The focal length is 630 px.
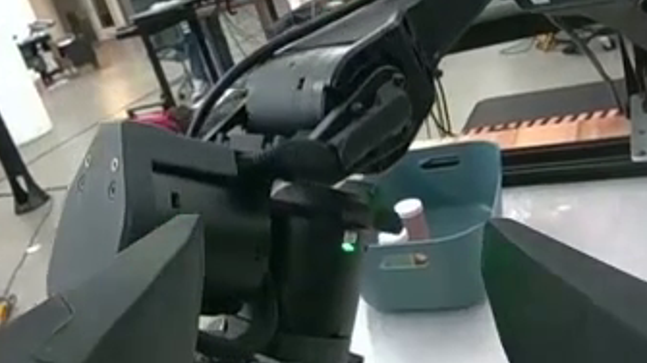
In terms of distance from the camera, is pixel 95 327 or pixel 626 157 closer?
pixel 95 327

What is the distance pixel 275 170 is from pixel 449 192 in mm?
495

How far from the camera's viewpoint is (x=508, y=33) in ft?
3.20

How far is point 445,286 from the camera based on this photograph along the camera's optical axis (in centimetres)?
54.8

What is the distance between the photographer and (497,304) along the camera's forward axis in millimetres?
105

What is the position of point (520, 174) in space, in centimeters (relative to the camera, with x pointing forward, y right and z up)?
(73.2, 22.4, 0.9)

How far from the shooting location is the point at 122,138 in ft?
0.71

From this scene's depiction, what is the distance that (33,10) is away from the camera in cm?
532.8

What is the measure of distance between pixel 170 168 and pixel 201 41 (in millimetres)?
4310

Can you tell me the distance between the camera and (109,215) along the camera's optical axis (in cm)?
21.2

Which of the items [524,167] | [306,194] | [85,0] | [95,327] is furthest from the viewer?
[85,0]

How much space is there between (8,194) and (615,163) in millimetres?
4614

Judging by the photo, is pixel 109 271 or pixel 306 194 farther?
pixel 306 194

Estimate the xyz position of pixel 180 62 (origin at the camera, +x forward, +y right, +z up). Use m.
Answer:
(4.815, -1.130, 0.936)

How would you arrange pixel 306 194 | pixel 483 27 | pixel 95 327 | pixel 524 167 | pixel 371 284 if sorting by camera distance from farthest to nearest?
pixel 483 27 > pixel 524 167 > pixel 371 284 > pixel 306 194 > pixel 95 327

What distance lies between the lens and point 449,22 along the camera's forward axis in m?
0.30

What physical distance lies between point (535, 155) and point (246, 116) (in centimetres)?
55.3

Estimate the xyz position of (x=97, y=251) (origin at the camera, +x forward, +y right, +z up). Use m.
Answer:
(0.212, -0.078, -0.024)

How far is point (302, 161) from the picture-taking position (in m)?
0.24

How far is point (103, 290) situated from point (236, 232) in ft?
0.51

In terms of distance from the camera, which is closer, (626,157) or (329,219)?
(329,219)

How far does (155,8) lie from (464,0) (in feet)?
13.00

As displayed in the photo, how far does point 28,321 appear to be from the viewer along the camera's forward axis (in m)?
0.07
